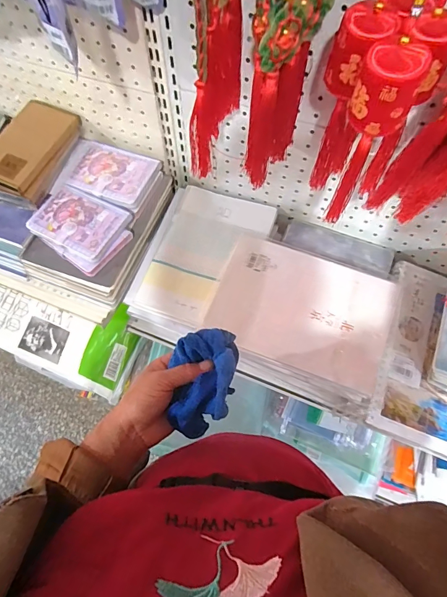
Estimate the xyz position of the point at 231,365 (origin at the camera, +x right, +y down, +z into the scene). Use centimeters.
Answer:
(0.8, 7.3, 40.4)

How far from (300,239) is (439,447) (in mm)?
385

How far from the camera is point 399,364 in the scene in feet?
1.972

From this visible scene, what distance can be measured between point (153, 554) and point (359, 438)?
25.86 inches

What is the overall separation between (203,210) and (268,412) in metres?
0.431

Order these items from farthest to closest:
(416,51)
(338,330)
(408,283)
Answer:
(408,283) → (338,330) → (416,51)

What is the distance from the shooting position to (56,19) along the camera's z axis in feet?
1.207

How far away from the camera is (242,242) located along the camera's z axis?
0.618 meters

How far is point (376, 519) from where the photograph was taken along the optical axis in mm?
227

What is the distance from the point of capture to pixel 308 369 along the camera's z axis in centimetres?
53.2

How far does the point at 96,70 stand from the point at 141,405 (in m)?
0.530

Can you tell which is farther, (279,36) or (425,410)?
(425,410)

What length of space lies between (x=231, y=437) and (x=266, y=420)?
32.4 centimetres

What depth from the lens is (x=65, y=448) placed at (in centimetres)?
37.5

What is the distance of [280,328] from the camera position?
0.560 m

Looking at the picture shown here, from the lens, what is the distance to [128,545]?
0.232 m

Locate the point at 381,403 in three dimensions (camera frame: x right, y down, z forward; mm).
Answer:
(233, 156, 572)

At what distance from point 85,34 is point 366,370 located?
2.042 feet

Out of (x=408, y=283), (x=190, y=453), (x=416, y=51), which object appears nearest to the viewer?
(x=416, y=51)

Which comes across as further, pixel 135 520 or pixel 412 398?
pixel 412 398

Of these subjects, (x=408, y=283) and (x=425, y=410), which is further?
(x=408, y=283)

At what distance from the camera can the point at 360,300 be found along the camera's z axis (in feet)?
1.883

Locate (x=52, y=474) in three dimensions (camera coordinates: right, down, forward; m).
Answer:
(-0.169, 0.175, 0.359)
